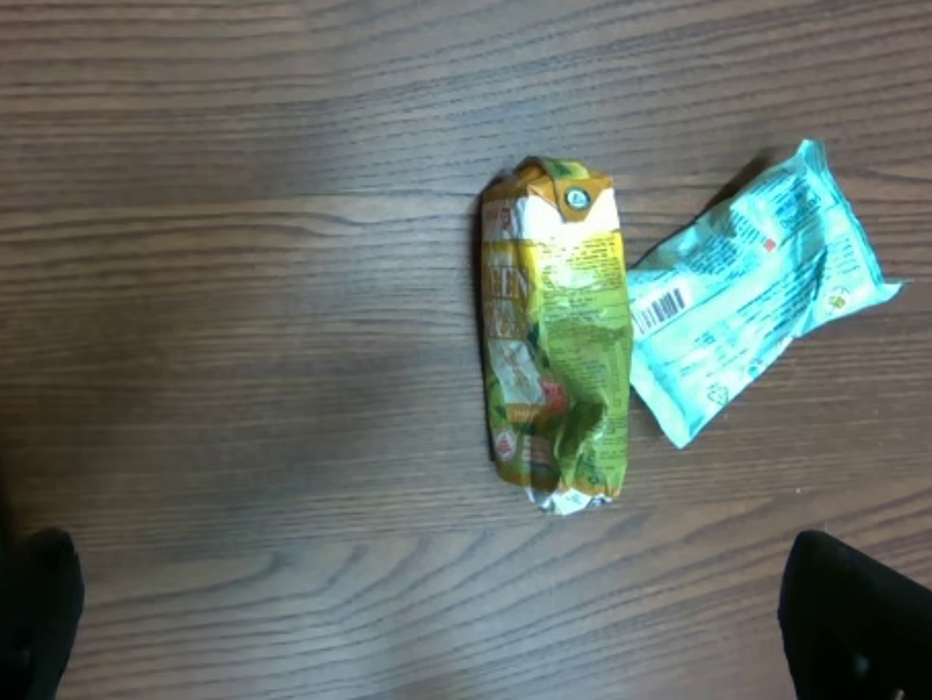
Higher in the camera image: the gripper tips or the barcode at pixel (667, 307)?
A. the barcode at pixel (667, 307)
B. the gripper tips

A

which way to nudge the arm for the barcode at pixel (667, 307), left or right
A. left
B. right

B

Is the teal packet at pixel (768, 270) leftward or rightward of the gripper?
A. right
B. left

A

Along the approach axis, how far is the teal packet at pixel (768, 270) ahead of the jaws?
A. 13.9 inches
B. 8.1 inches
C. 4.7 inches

B

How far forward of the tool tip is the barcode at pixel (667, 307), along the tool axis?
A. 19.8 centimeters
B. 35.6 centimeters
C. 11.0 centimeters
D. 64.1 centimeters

A

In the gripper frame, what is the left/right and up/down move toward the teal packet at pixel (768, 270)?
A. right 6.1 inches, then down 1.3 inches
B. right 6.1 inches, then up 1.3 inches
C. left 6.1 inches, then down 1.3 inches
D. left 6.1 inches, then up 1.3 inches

A

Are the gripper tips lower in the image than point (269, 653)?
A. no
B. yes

A

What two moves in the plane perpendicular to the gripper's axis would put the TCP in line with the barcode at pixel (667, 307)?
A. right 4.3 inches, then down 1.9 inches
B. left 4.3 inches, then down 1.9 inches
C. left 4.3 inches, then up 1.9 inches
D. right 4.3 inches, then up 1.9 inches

A

